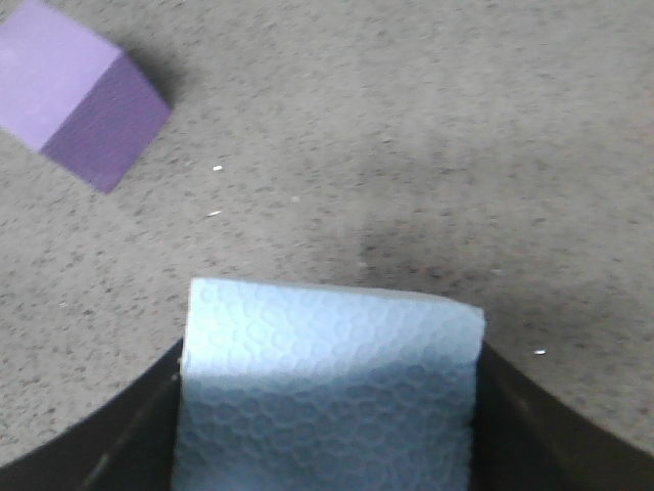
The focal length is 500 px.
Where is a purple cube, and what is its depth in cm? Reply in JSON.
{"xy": [76, 99], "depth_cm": 22.3}
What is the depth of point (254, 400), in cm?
9.8
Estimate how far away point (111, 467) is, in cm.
6.8
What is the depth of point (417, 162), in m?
0.27
